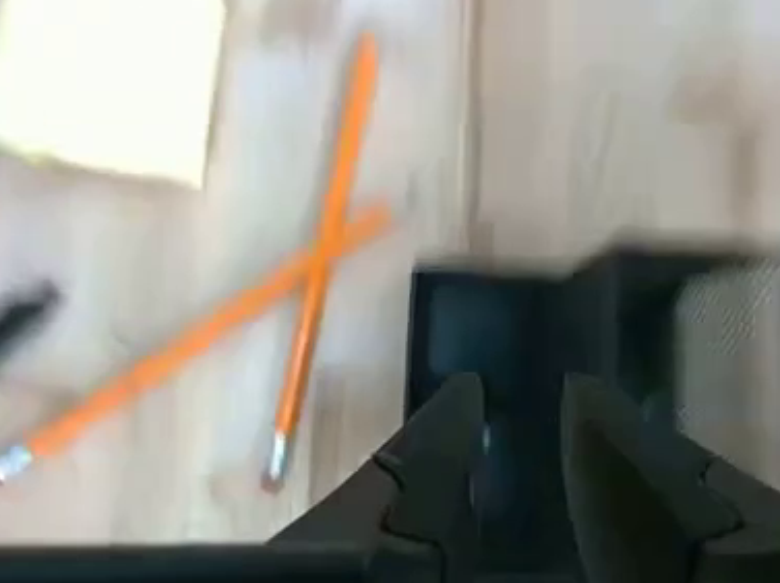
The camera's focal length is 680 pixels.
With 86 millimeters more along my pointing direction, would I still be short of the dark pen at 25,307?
Yes
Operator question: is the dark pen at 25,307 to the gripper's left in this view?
Yes
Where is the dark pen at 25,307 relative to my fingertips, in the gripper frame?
182 millimeters left, 40 millimeters down and 143 millimeters forward
